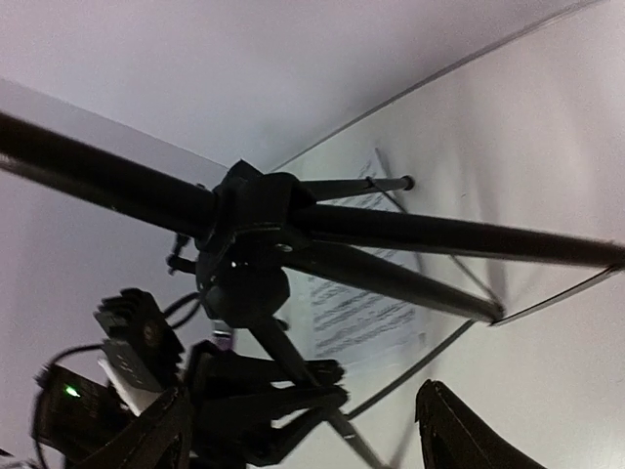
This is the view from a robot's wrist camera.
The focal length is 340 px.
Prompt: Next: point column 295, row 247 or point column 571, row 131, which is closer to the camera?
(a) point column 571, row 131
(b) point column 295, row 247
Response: b

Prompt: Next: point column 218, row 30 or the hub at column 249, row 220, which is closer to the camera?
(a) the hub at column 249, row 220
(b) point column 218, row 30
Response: a

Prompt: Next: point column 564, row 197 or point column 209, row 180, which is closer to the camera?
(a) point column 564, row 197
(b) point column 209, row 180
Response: a

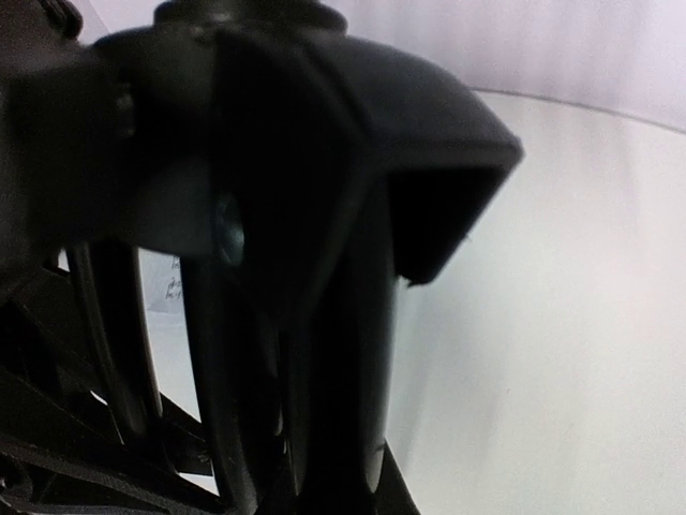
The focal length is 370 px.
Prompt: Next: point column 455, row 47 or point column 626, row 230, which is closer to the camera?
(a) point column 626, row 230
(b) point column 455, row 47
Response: a

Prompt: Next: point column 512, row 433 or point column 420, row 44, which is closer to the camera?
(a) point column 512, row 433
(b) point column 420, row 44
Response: a

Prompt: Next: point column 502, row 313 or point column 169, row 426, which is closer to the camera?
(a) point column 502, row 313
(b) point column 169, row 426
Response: b

